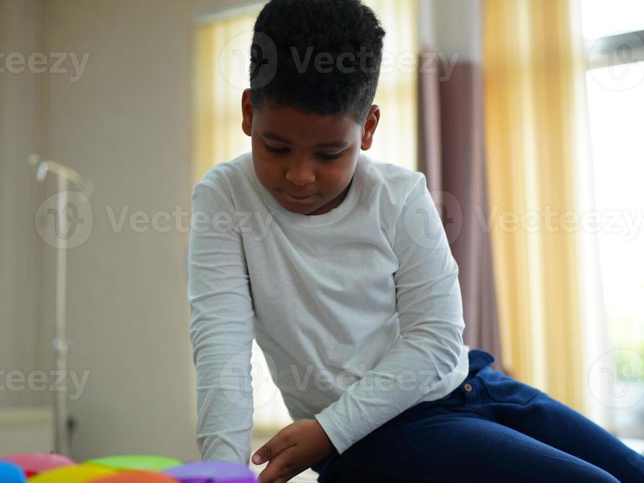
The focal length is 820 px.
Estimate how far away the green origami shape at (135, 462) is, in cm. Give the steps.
Endpoints: (86, 461), (182, 464)
True span ≈ 9.0 cm
Apparent span = √((182 − 86)² + (464 − 461)²) = 96 px
Distance from the camera = focal length × true span ÷ apparent span = 820 × 9.0 ÷ 96 = 76.9 cm
